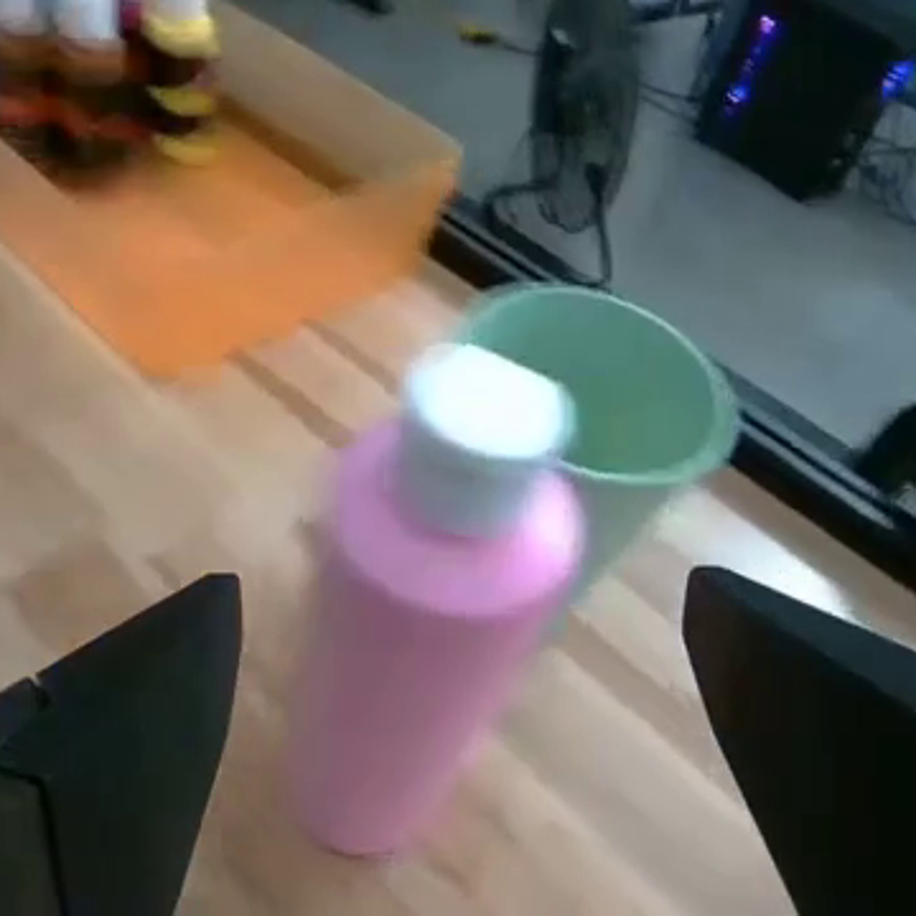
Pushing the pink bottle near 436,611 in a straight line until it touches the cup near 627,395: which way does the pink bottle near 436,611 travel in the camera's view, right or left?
right
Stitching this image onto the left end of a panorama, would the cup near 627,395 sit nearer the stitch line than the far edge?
yes
